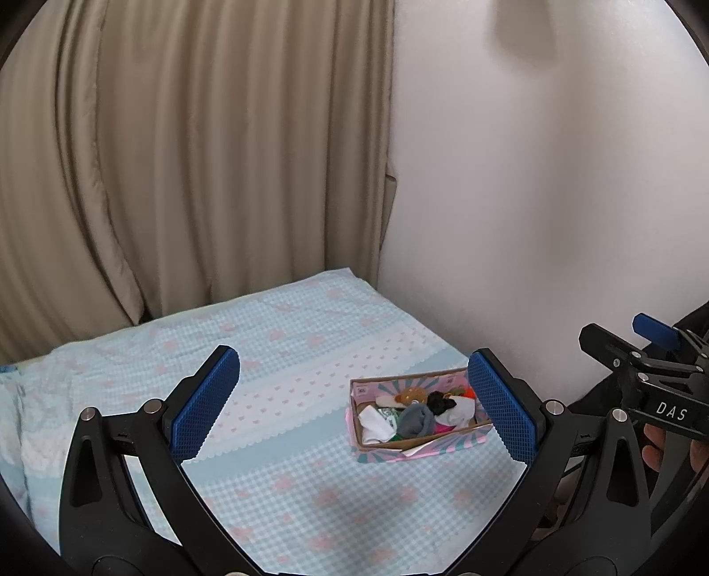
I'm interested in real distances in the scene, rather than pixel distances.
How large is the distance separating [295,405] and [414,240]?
0.716m

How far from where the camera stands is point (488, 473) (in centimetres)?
43.1

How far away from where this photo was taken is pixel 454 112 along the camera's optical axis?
0.683 m

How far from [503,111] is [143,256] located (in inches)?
46.98

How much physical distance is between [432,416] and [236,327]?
647 mm

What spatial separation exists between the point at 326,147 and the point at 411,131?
31.2cm

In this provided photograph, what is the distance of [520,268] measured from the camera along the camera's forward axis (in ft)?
2.187

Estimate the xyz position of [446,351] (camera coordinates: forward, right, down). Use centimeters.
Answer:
(81.1, 30.0, 24.4)

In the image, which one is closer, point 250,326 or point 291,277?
point 250,326

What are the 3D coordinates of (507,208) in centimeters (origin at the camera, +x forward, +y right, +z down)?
(65.3, 42.9, -18.6)

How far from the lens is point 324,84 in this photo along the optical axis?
761mm

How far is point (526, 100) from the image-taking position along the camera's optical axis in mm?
479

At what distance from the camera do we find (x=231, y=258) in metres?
0.920

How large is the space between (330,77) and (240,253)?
2.349 ft

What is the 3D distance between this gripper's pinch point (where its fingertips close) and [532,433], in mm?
92

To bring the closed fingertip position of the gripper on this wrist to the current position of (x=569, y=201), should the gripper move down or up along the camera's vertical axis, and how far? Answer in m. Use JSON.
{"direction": "up", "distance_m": 0.213}

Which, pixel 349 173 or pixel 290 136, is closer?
pixel 290 136

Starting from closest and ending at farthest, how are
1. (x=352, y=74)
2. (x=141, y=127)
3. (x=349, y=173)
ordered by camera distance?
(x=141, y=127) < (x=352, y=74) < (x=349, y=173)

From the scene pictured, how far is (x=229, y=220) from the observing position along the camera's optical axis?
856mm

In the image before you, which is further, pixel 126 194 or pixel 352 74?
pixel 352 74

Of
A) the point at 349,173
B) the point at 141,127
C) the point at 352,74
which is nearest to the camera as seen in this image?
the point at 141,127

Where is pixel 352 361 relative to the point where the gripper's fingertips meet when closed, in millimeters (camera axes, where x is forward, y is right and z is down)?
(638, -1, 217)

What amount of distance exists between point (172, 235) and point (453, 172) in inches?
36.51

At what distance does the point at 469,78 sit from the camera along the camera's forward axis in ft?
1.932

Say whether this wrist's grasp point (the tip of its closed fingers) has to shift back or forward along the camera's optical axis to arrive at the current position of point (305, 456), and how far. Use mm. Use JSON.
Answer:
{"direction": "forward", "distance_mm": 367}

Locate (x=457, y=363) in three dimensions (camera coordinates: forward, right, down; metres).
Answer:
(0.760, 0.321, 0.272)

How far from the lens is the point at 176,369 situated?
0.652 metres
